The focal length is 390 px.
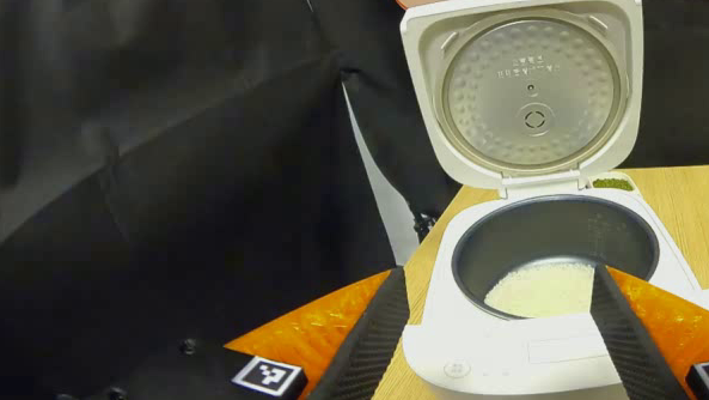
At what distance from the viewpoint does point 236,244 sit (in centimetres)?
83.1

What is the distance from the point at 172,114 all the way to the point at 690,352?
2.606 ft

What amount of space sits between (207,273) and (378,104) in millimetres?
705

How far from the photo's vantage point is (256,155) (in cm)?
85.9

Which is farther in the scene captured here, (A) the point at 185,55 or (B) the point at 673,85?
(A) the point at 185,55

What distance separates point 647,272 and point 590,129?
196 millimetres

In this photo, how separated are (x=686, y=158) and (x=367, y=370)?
0.769 metres

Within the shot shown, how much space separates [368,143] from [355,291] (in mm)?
1060

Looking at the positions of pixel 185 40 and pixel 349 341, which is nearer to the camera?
pixel 349 341

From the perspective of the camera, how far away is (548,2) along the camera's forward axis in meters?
0.261

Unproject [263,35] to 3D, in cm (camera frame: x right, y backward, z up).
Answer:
(-25.2, -85.3, 42.9)

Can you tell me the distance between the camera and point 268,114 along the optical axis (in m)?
0.880

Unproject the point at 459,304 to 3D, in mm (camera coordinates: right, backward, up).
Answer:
(85, -322, -108)

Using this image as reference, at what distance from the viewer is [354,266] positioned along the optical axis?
1215 mm

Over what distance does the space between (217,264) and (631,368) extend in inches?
31.87

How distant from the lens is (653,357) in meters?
0.072

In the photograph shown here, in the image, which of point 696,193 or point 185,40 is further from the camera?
point 185,40

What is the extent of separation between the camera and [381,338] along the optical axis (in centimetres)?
12.9

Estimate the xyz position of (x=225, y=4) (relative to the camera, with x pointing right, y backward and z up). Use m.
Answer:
(-0.343, -0.757, 0.470)

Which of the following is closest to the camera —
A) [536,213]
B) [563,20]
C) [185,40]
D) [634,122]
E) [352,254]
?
[563,20]

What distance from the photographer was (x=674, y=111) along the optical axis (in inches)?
19.86

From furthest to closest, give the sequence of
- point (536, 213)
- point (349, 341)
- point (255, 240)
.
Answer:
point (255, 240)
point (536, 213)
point (349, 341)

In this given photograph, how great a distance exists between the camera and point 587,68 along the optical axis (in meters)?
0.301
